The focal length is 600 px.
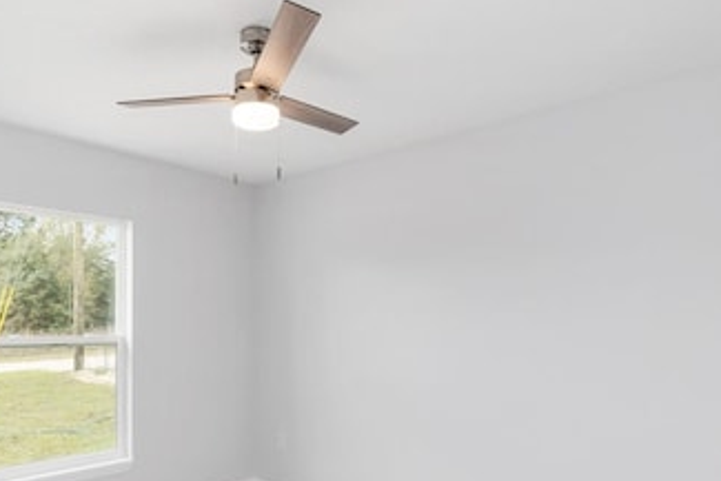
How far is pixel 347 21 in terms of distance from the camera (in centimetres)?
237

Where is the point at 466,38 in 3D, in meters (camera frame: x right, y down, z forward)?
(0.40, -0.77, 2.56)

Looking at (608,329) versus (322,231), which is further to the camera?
(322,231)

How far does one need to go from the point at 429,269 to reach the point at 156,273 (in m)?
1.86

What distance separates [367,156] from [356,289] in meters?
0.89

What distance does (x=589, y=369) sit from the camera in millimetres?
3063

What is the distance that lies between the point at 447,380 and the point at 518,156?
4.34ft

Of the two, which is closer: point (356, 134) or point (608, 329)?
point (608, 329)

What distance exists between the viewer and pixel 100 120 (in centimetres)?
327

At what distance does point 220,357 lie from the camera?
14.4 feet

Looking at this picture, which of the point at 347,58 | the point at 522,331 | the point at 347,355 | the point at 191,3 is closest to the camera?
the point at 191,3

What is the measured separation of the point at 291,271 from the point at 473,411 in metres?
1.74

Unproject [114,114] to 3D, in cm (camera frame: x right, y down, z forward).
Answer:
(-134, -67, 319)

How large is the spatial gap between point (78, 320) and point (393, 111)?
2.34m

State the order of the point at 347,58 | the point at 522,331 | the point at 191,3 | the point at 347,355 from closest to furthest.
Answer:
the point at 191,3
the point at 347,58
the point at 522,331
the point at 347,355

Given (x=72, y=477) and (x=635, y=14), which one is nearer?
(x=635, y=14)

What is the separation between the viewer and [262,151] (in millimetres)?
3950

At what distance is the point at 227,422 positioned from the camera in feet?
14.3

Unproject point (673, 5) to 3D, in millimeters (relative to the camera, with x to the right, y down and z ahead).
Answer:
(1083, -805, 2409)

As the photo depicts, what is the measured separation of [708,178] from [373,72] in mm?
1537

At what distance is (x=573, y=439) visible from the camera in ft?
10.00

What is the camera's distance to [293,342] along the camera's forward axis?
4.38m

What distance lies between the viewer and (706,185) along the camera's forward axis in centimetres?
288
